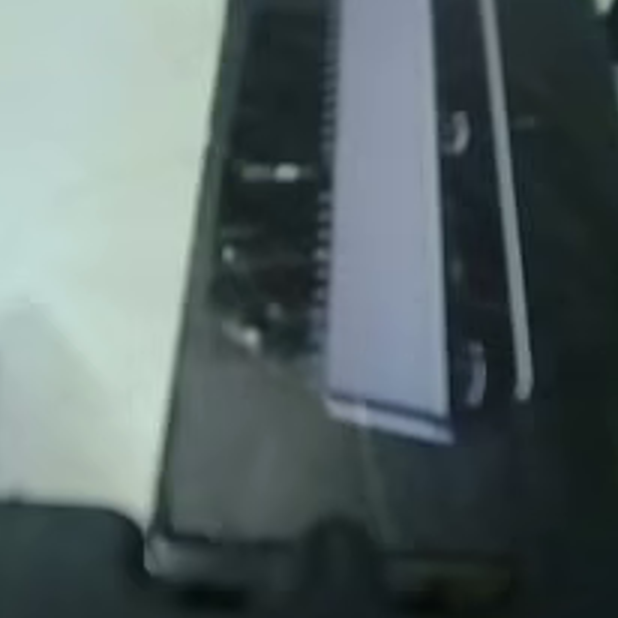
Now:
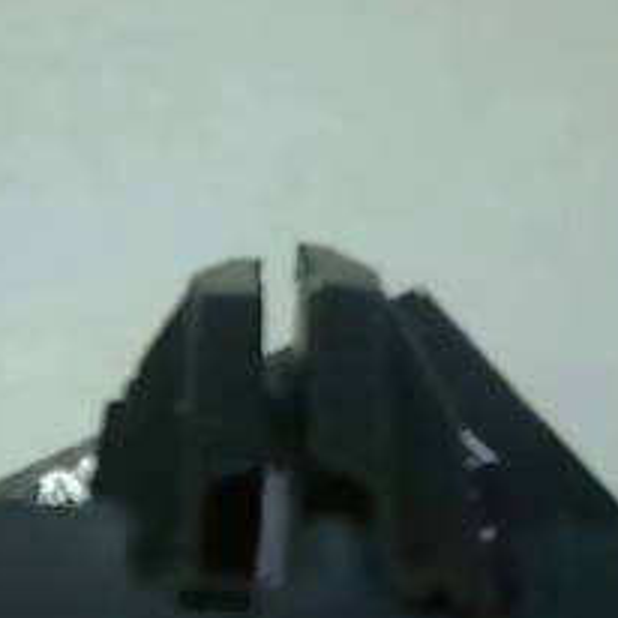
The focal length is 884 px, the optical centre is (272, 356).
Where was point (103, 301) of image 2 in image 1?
out of view
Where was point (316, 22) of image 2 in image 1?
out of view
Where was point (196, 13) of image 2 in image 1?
out of view
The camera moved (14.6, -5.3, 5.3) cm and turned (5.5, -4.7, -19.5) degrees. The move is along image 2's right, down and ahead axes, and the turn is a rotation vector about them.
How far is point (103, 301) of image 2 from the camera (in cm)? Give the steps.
In image 1: out of view, so can't triangulate
Estimated depth ~ 14.7 cm
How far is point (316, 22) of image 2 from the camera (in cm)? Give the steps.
In image 1: out of view, so can't triangulate
Estimated depth ~ 20.4 cm
